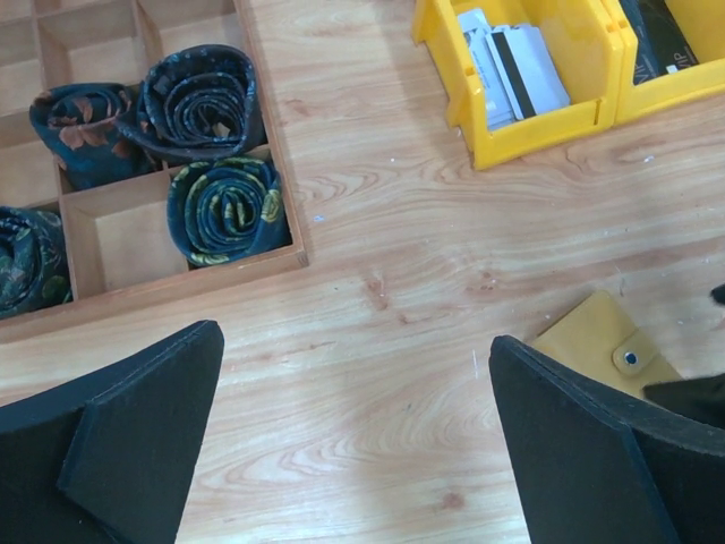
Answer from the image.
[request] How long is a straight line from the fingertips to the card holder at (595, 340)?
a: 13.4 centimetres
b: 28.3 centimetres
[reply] b: 28.3 centimetres
